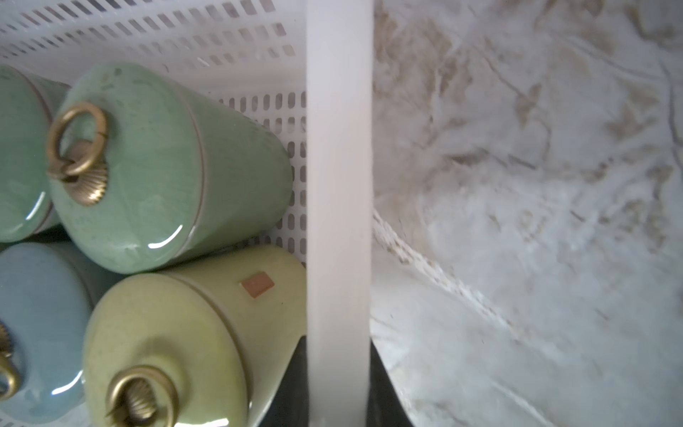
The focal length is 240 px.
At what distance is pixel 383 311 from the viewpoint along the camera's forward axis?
0.17m

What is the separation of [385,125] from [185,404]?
0.16m

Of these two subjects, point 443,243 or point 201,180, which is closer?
point 201,180

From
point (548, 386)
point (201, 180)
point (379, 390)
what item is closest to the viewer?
point (379, 390)

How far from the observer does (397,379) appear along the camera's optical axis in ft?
0.54

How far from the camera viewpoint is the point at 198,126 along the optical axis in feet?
0.29

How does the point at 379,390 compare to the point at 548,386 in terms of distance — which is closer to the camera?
the point at 379,390

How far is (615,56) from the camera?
5.09 inches

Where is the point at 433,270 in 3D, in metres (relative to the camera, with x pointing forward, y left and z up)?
(0.156, -0.064, -0.035)

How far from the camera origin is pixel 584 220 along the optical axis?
13.6 cm

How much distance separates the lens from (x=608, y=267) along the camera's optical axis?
0.443ft

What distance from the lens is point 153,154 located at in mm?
85

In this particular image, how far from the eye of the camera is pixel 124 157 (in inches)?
3.40

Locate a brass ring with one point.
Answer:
[77,141]

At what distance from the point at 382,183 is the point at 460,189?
0.05 metres

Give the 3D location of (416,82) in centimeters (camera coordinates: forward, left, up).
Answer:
(15.3, -5.1, 7.7)

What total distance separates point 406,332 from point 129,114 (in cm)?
18.0

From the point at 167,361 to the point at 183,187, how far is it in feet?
0.18
